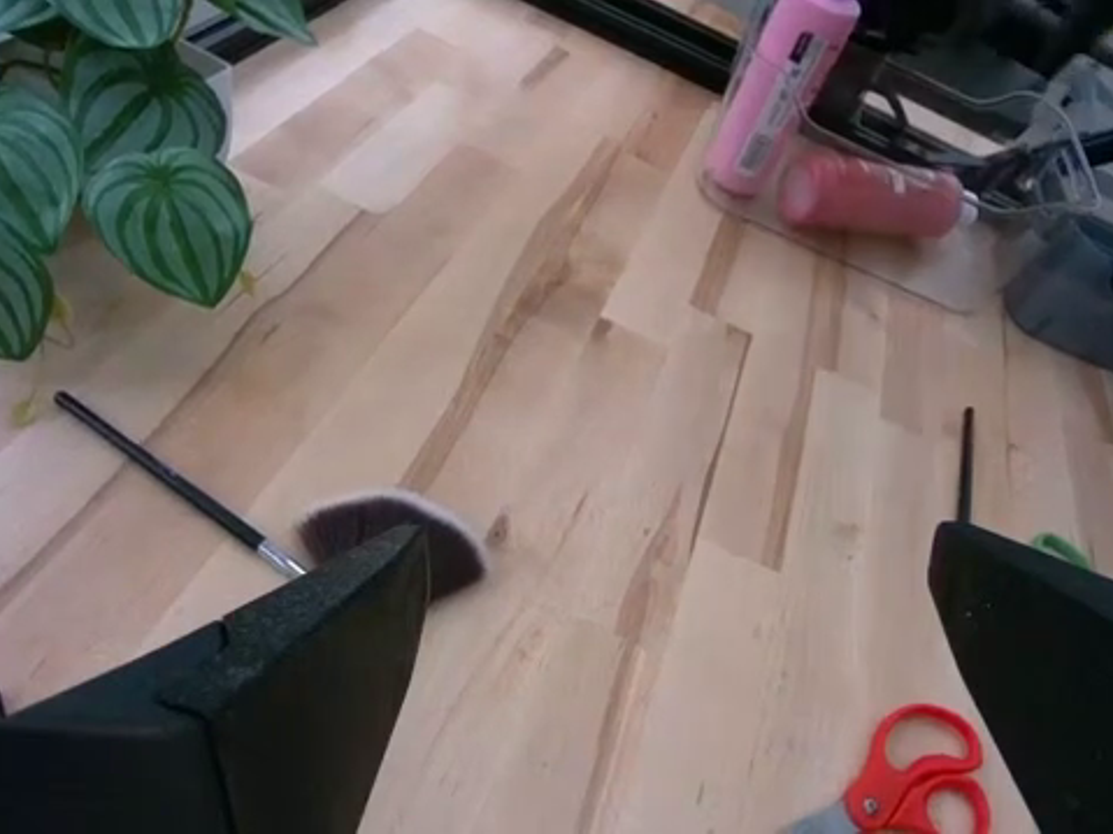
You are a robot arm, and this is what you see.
Operator: Verify: width of the red bottle > 100 mm? (Y/N)
Robot: N.
Operator: Along the viewing direction, how far away is the red bottle? Tell me briefly.
Robot: 527 mm, roughly.
Operator: What distance separates the red bottle located at column 865, row 196 from the fan brush located at column 449, row 556? Tell me briefly.
Robot: Looks like 396 mm.
